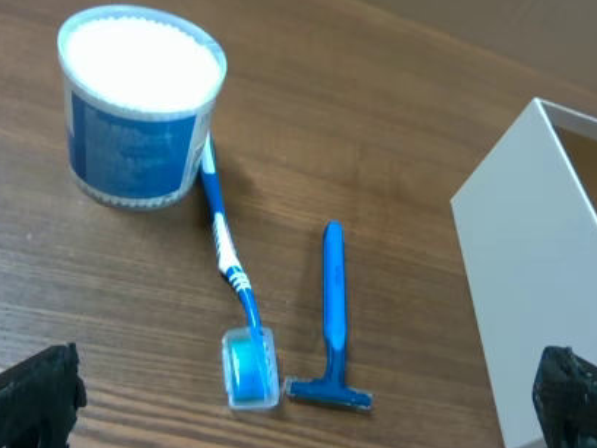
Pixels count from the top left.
What's the actual width across the white-lidded blue jar?
About 7.1 cm.
Need the white-lidded blue jar's length.
About 10.9 cm.
